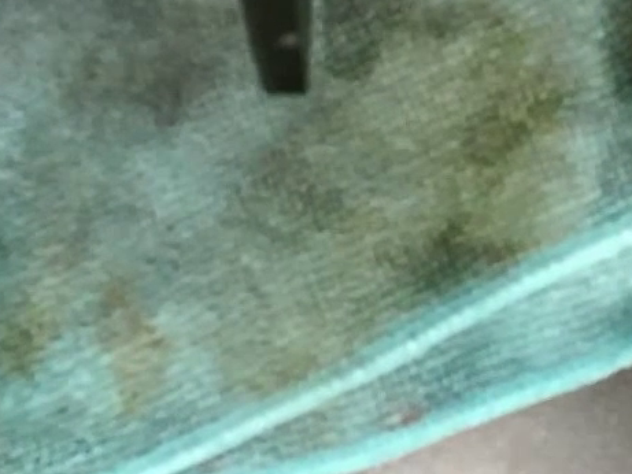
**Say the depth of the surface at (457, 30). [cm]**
15.4 cm

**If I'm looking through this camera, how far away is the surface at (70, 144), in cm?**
16.7 cm

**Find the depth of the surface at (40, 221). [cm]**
16.7 cm

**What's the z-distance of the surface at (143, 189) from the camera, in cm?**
16.4 cm

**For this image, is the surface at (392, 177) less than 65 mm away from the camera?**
no

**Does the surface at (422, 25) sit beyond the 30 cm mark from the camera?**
no

